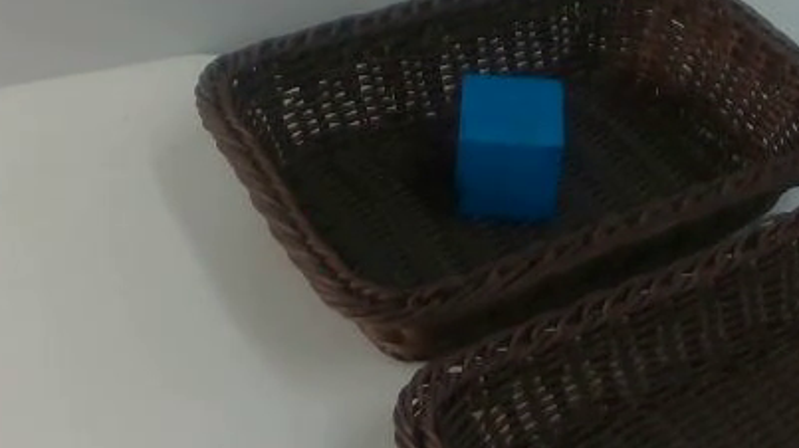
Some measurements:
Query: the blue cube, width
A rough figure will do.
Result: 0.05 metres
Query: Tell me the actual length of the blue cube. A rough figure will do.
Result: 0.07 metres
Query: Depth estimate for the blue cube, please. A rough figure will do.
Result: 0.57 metres
